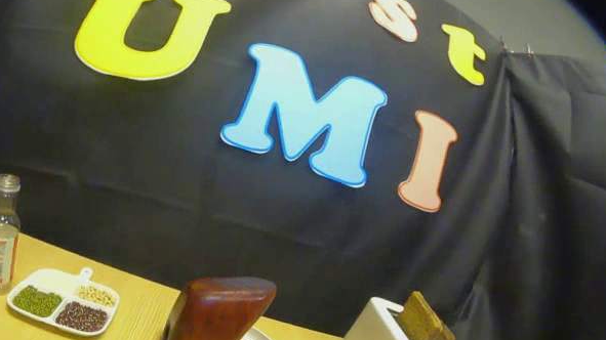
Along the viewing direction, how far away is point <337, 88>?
It's roughly 84.9 centimetres from the lens.
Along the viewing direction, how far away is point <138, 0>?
It's roughly 64.4 centimetres from the lens.
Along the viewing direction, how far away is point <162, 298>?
It's roughly 51.4 centimetres from the lens.
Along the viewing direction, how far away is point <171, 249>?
It's roughly 68.3 centimetres from the lens.
